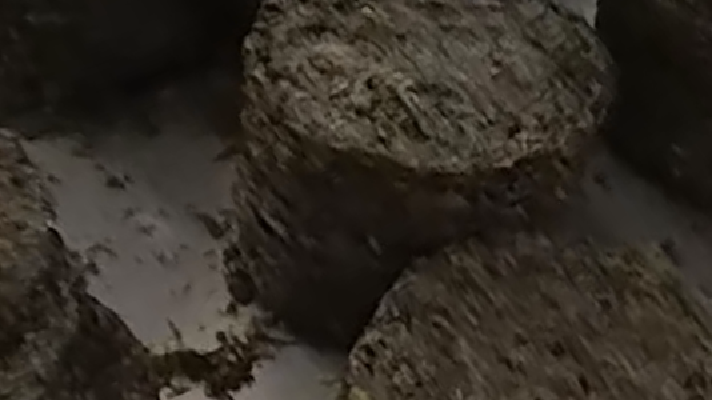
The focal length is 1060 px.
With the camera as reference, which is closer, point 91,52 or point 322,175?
point 322,175

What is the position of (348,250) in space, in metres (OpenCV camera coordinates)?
(-0.004, 0.031, 0.660)

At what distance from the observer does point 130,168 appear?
0.79m

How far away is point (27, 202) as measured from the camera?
21.96 inches

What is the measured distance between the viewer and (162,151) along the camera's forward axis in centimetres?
78.7

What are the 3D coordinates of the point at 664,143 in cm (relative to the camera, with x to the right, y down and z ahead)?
(21.9, -4.0, 74.2)

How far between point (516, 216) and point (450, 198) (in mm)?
38

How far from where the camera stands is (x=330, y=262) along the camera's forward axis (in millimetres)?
664

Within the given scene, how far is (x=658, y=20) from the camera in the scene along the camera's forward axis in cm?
68.9

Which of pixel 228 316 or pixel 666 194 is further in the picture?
pixel 666 194

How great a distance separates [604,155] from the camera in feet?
2.53

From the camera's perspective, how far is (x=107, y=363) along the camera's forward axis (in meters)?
0.56

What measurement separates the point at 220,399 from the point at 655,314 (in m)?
0.26

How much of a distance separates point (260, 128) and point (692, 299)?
0.790 feet

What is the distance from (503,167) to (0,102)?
456 mm

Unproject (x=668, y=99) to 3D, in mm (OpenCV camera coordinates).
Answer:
(216, -70, 721)

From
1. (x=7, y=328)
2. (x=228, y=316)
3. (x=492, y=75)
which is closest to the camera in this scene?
(x=7, y=328)

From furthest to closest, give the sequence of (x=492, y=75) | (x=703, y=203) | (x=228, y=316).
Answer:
(x=703, y=203)
(x=228, y=316)
(x=492, y=75)

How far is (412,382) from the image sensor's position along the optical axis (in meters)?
0.48

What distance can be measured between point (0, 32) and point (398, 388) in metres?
0.47

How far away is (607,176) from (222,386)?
0.33 meters

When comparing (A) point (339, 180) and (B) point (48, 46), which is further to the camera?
(B) point (48, 46)

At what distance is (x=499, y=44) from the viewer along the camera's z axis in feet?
1.94
